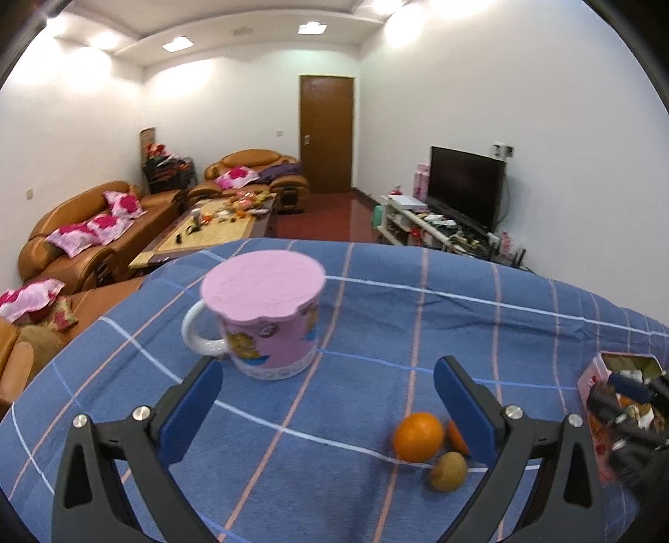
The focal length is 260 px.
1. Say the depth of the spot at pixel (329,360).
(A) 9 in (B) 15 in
A
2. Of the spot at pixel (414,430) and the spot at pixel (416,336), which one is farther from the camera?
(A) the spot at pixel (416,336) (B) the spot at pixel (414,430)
A
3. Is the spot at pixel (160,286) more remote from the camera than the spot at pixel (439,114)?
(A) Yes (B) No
B
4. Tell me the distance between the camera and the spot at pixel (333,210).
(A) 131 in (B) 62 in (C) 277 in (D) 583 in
A
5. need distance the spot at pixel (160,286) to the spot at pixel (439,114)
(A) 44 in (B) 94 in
B
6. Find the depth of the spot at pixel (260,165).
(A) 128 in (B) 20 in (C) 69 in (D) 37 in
A
